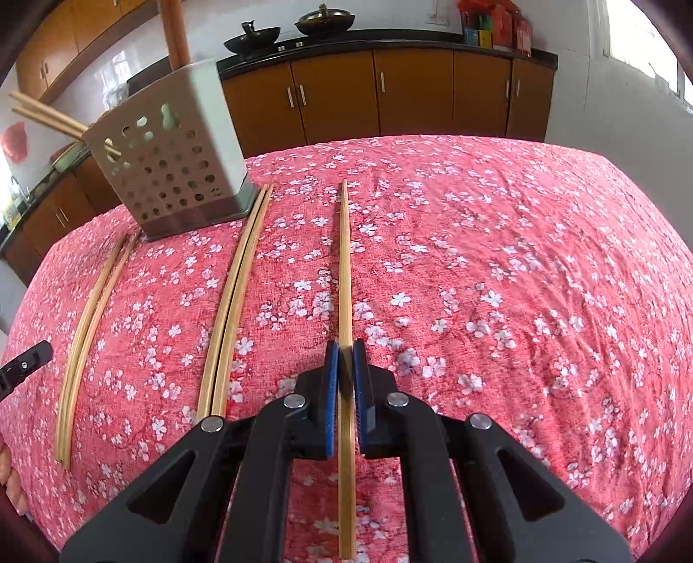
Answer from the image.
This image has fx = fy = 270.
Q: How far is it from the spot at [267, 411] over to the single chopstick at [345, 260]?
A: The Euclidean distance from the spot at [267, 411] to the single chopstick at [345, 260] measures 113 mm.
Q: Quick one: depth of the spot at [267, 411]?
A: The spot at [267, 411] appears at a camera distance of 68 mm.
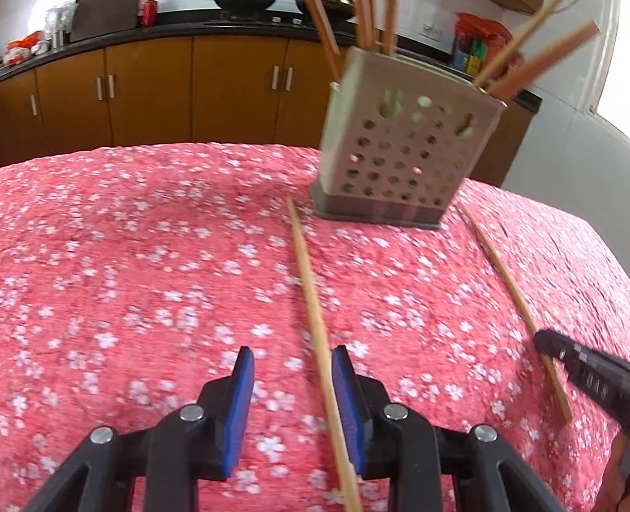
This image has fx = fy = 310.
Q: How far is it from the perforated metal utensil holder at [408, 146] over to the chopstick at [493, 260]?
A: The Euclidean distance from the perforated metal utensil holder at [408, 146] to the chopstick at [493, 260] measures 150 mm.
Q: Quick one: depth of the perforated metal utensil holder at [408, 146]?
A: The perforated metal utensil holder at [408, 146] appears at a camera distance of 216 mm.
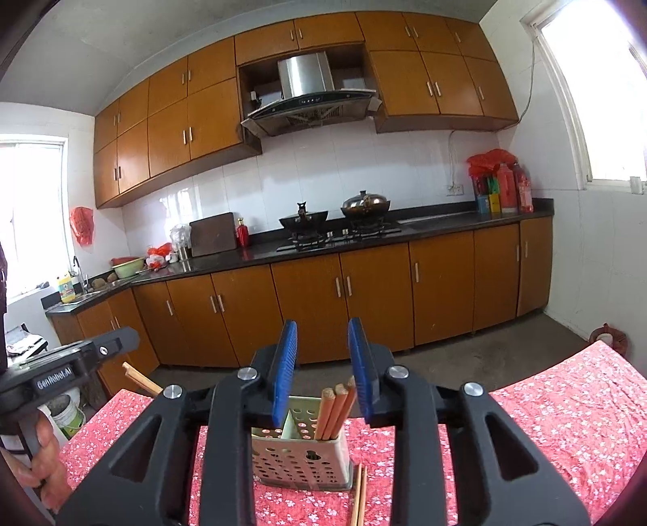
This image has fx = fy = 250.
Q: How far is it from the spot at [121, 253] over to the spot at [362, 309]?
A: The Euclidean distance from the spot at [121, 253] to the spot at [362, 309] measures 2304 mm.
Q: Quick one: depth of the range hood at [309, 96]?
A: The range hood at [309, 96] appears at a camera distance of 1218 mm.
